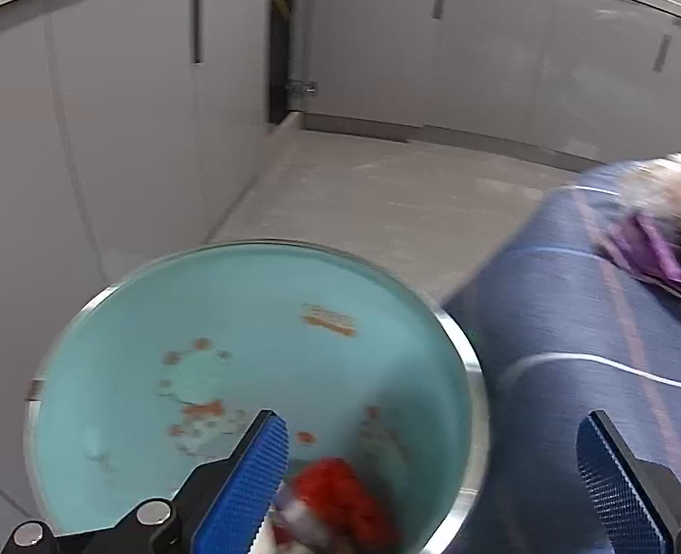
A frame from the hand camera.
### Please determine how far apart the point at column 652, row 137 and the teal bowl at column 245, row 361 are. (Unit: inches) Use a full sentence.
The estimated distance from the teal bowl at column 245, row 361 to the point at column 652, row 137 is 69.9 in.

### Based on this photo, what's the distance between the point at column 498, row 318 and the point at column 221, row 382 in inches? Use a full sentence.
From the point at column 498, row 318 to the point at column 221, row 382 it is 8.2 in.

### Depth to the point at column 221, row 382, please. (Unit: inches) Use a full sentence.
The point at column 221, row 382 sits 13.4 in from the camera.

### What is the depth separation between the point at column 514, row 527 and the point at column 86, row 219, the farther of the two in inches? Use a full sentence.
The depth gap between the point at column 514, row 527 and the farther point at column 86, row 219 is 20.2 in.

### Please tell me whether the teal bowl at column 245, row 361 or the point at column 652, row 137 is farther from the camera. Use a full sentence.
Between the teal bowl at column 245, row 361 and the point at column 652, row 137, the greater distance from the camera belongs to the point at column 652, row 137.

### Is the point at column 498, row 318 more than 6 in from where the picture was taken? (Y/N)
Y

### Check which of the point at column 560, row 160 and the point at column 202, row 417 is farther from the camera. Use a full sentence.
Checking the point at column 560, row 160 against the point at column 202, row 417, the farther from the camera turns out to be the point at column 560, row 160.

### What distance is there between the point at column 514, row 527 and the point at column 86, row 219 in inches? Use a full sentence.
distance from the point at column 514, row 527 to the point at column 86, row 219 is roughly 28.4 in

